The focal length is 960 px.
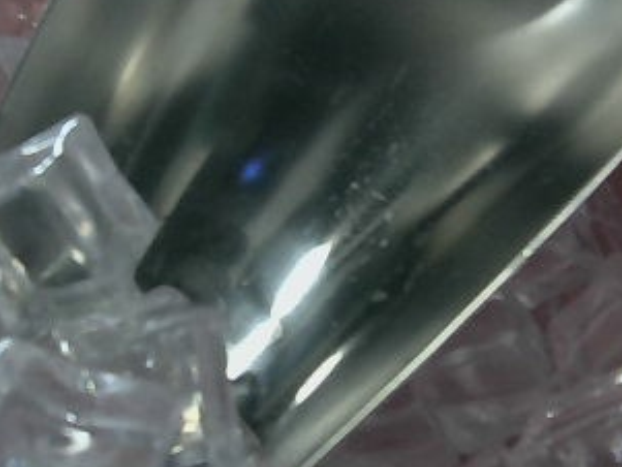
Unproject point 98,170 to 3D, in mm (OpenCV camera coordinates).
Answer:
(-23, -7, 104)

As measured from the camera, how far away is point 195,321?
0.101 metres

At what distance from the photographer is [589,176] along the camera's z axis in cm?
10.7

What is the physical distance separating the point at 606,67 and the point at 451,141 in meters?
0.020

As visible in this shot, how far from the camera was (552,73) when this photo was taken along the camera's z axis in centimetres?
11.2

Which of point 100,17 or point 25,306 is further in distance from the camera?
point 100,17

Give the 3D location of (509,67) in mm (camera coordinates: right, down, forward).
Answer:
(22, -19, 112)

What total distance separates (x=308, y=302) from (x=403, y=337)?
0.036 ft

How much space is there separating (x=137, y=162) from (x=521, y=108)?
4.5 centimetres

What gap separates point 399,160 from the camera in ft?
0.362

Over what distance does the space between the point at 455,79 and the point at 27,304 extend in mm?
54

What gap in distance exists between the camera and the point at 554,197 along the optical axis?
107 mm

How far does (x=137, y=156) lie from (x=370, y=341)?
36 mm

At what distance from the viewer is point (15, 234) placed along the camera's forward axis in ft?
0.329

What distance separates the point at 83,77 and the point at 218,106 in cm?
1.8

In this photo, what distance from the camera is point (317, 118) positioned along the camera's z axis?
11.3cm

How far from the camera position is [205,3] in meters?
0.117

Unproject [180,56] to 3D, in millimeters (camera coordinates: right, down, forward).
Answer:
(-16, -21, 117)

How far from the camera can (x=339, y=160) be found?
111 mm
